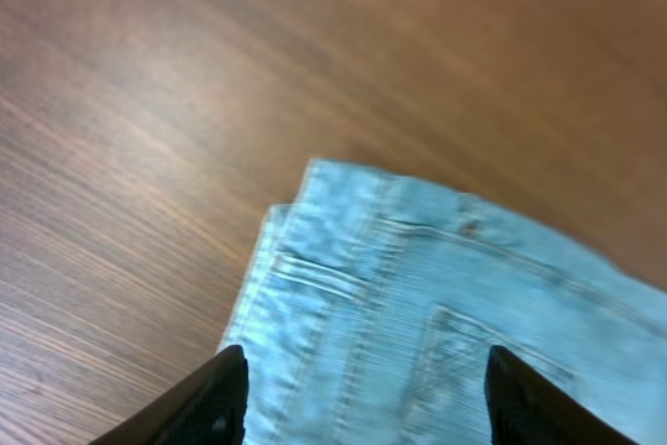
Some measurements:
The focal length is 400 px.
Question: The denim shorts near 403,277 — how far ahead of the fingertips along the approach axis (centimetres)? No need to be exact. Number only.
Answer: 14

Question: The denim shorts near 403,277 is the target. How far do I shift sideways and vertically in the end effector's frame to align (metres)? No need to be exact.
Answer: right: 0.02, down: 0.07

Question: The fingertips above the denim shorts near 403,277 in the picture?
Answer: no

